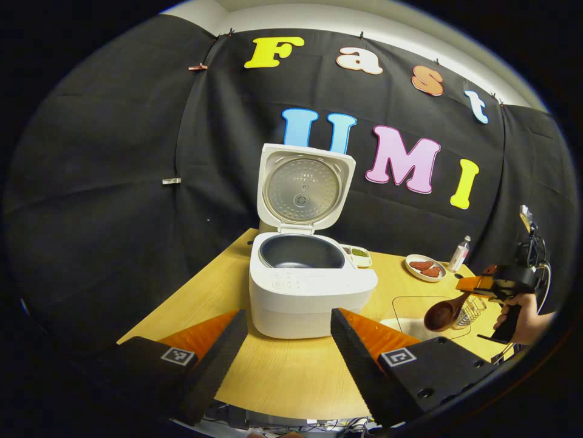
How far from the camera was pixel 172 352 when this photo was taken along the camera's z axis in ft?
0.197

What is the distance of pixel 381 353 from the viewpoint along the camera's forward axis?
70mm

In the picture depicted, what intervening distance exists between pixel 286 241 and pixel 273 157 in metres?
0.254

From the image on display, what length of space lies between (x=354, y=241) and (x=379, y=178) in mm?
355

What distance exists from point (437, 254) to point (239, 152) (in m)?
1.216

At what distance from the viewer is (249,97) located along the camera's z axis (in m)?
0.733

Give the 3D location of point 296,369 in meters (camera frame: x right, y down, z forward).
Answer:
(0.010, 0.320, 0.258)

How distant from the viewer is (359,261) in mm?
706

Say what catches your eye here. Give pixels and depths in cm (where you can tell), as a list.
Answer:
- white rice cooker (310, 292): 27.1 cm
- wooden spoon (444, 313)
- dark inner pot (301, 250): 53.5 cm

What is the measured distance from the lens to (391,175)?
0.778 meters

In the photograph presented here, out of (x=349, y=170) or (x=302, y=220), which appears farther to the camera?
(x=302, y=220)

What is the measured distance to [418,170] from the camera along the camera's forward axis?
74.3 centimetres

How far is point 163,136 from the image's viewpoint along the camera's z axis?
0.665 metres

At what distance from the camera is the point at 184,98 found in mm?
670

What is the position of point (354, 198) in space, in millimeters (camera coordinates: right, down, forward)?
(282, -104, 825)

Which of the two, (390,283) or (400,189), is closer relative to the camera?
(390,283)

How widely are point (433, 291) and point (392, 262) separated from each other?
0.250m

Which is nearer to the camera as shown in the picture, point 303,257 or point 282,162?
point 282,162
